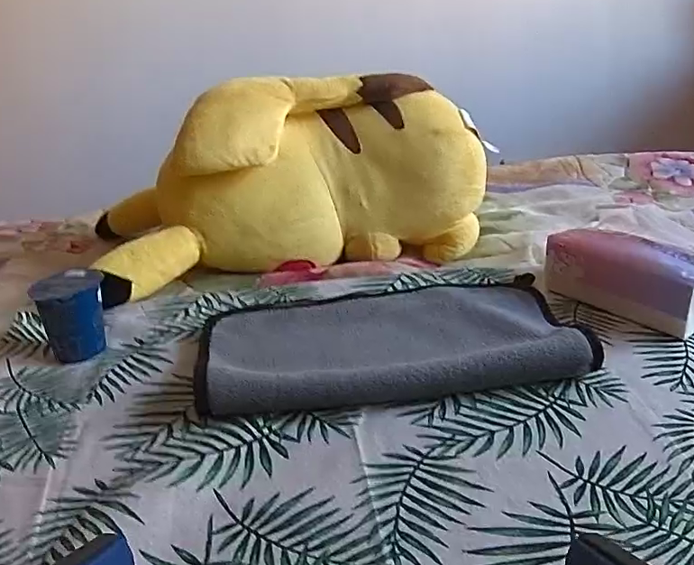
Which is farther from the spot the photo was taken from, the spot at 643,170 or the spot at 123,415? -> Comparing the spot at 643,170 with the spot at 123,415, the object at greater depth is the spot at 643,170.
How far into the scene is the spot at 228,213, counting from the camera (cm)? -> The spot at 228,213 has a depth from the camera of 70.3 cm.
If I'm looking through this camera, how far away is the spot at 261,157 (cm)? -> Relative to the camera, the spot at 261,157 sits at a depth of 69.8 cm.
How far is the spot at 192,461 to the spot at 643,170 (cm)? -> The segment joining the spot at 192,461 and the spot at 643,170 has a length of 92.3 cm.
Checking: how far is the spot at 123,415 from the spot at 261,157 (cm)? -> The Euclidean distance from the spot at 123,415 to the spot at 261,157 measures 33.9 cm.
